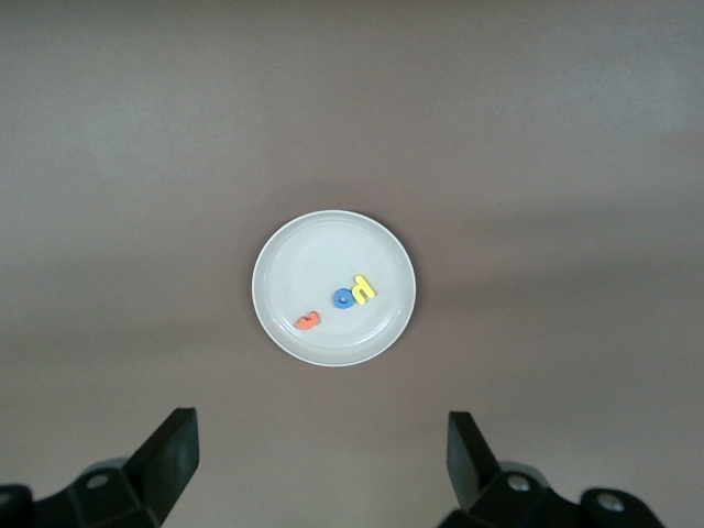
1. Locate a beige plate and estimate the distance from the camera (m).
(285, 319), 0.54 m
